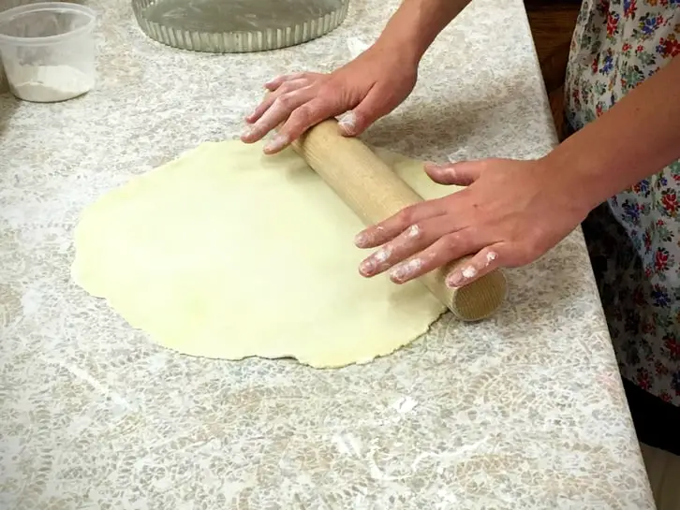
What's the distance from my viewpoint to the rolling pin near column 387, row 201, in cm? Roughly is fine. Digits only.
87

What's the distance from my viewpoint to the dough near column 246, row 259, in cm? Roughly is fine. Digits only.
89

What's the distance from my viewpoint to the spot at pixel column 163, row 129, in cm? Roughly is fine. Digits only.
106

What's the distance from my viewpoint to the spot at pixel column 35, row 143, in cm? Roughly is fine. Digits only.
104

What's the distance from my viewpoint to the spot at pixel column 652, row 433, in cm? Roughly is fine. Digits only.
114

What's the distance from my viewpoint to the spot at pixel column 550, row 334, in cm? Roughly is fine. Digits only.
83

